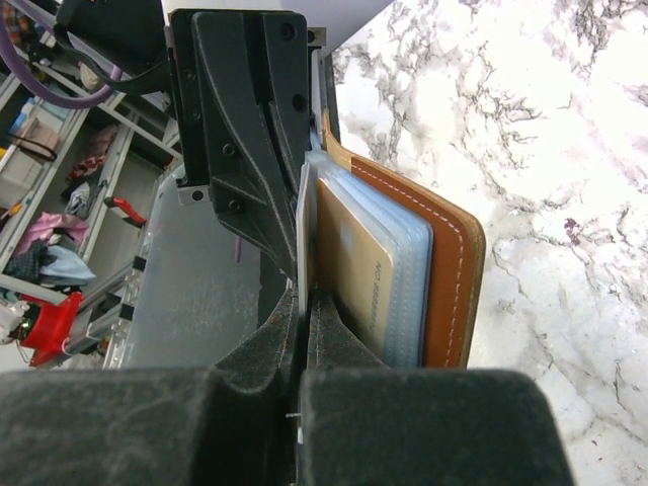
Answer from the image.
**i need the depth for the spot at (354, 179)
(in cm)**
The spot at (354, 179) sits about 12.6 cm away.

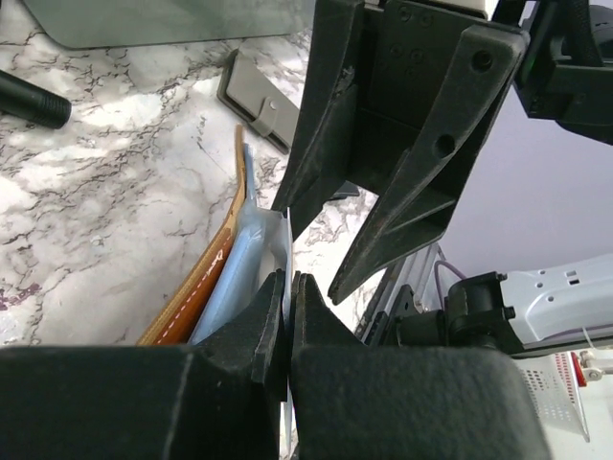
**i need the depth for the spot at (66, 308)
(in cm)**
The spot at (66, 308) sits about 20.6 cm away.

